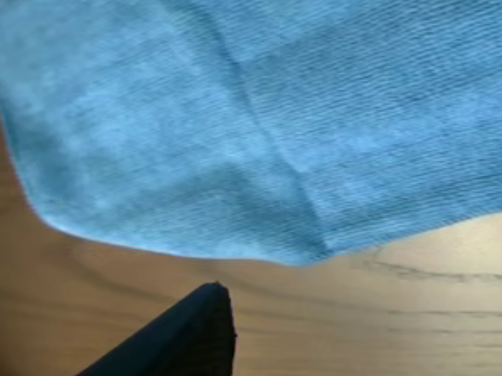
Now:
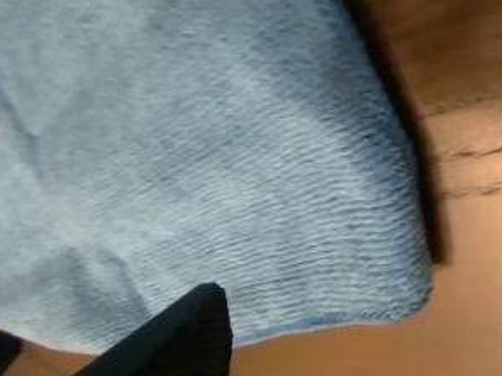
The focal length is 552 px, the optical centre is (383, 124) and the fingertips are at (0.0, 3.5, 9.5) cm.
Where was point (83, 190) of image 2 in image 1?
[308, 108]
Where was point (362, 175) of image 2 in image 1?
out of view
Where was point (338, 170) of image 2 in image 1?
out of view
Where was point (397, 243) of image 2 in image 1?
out of view
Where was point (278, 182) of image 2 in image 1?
out of view
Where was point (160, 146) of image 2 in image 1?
[421, 74]
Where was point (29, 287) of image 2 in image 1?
[171, 199]
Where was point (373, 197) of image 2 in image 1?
out of view
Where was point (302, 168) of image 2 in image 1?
out of view
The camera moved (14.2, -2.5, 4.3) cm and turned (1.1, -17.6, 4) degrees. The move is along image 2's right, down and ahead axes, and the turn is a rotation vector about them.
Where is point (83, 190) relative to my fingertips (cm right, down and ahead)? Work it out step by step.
In image 1: (308, 108)
Lens distortion: small
Corrected for the turn = (308, 108) rotated by (-1.1, 17.6, -4) degrees = (478, 118)
Shift in x = 478 − 83 = 395 px
Pixels from centre = 478 − 383 = 95 px
Depth = (focal length × move right − pixels from centre × move ahead) / shift = (552 × 14.2 − 95 × 4.3) / 395 = (7838.4 − 408.5) / 395 = 7429.9 / 395 = 18.8 cm
Right of the camera = (x − centre x) × depth / focal length = (83 − 383) × 18.8 / 552 = -10.2 cm
Down from the camera = (y − centre y) × depth / focal length = (190 − 124) × 18.8 / 552 = 2.2 cm
From the fingertips = (right, down, depth) − fingertips = (-10.2, 2.2, 18.8) − (0.0, 3.5, 9.5) = (-10.2, -1.3, 9.3) cm
Between the fingers? no
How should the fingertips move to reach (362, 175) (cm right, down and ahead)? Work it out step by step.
In image 1: out of view, so can't triangulate
Depth by eye ≈ 12.2 cm
Right of the camera = (x − centre x) × depth / focal length = (362 − 383) × 12.2 / 552 = -0.5 cm
Down from the camera = (y − centre y) × depth / focal length = (175 − 124) × 12.2 / 552 = 1.1 cm
From the fingertips = (right, down, depth) − fingertips = (-0.5, 1.1, 12.2) − (0.0, 3.5, 9.5) = (-0.5, -2.4, 2.7) cm
Between the fingers? no
